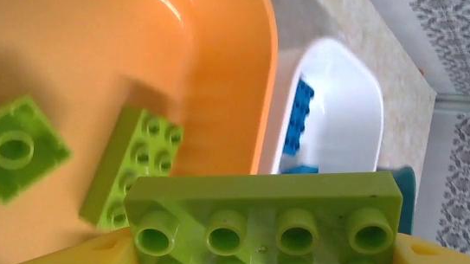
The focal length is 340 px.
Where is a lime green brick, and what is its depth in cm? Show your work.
Location: (301, 235)
Edge pixels: (134, 242), (395, 236)
Apparent size = √((395 − 134)² + (242 − 236)²) = 261 px
Physical size ≈ 5.9 cm
Depth = focal length × physical size ÷ apparent size = 340 × 5.9 ÷ 261 = 7.7 cm
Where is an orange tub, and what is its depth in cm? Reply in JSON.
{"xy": [140, 9], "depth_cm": 18.9}
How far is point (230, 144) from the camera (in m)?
0.20
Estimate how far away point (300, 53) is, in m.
0.22
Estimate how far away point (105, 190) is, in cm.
17.4
